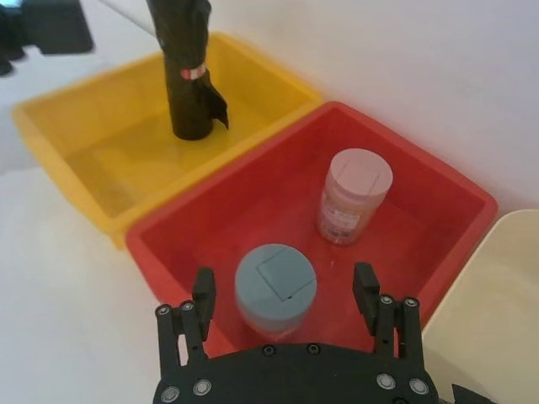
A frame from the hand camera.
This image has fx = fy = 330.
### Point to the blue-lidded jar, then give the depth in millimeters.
[275, 287], 194 millimetres

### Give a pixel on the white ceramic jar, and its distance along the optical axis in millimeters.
Not visible.

